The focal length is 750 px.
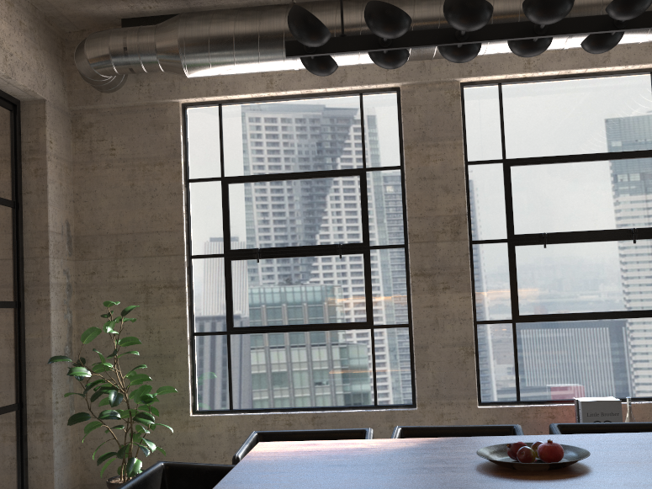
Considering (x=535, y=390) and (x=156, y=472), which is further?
(x=535, y=390)

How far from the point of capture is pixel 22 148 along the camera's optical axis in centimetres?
571

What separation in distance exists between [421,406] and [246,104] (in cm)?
278

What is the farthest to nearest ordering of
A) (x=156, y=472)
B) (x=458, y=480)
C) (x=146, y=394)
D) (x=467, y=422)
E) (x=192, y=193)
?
(x=192, y=193), (x=467, y=422), (x=146, y=394), (x=156, y=472), (x=458, y=480)

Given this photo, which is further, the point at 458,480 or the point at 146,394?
the point at 146,394

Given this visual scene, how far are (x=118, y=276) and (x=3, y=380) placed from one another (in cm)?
119

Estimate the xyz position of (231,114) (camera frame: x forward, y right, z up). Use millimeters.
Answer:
(6111, -770, 1063)

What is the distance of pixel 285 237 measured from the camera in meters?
5.99

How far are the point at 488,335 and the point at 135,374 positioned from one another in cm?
272

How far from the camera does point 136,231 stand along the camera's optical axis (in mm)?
6026

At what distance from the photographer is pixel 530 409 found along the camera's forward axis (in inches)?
222

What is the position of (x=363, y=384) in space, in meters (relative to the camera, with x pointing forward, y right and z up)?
(5.83, 0.29, -1.10)

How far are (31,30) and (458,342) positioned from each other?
156 inches

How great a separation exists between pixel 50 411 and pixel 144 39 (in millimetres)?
2840

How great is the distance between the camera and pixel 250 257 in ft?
19.6

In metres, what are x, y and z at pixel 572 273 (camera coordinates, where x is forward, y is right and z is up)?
(5.76, 1.89, -0.22)

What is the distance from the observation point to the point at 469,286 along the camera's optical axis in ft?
18.9

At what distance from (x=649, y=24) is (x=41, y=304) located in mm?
4480

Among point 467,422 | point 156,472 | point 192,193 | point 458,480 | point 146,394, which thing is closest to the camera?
point 458,480

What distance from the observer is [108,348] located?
5.96 m

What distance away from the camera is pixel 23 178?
569cm

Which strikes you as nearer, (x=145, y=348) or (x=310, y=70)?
(x=310, y=70)

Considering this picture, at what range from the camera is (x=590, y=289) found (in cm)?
574
